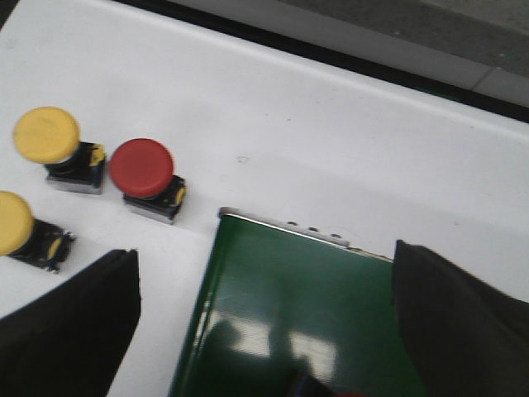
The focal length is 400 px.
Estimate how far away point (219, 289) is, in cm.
22.9
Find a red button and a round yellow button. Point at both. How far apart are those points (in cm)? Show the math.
Red button: pixel (142, 165), depth ≈ 24.3 cm
Round yellow button: pixel (46, 131), depth ≈ 24.5 cm
Gap across the image ≈ 6.1 cm
Depth gap = 24.5 - 24.3 = 0.2 cm
Distance = √(gap across the image² + depth gap²) = √(6.1² + 0.2²) = 6.1 cm
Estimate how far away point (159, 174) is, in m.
0.243
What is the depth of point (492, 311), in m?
0.076
